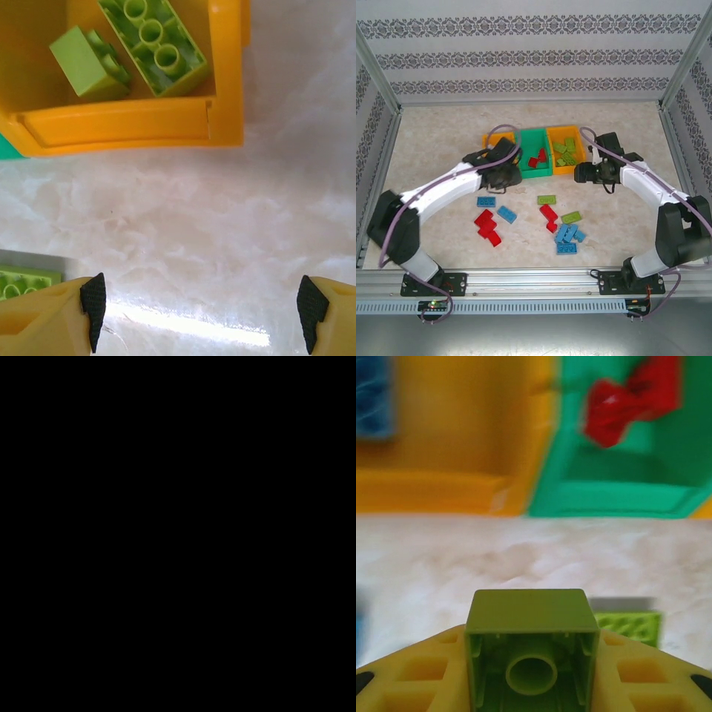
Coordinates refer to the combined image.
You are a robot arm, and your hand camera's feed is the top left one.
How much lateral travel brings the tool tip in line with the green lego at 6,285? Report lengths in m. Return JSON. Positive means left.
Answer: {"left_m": 0.130}
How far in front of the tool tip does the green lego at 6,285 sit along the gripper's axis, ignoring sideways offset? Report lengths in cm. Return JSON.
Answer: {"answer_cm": 7.6}
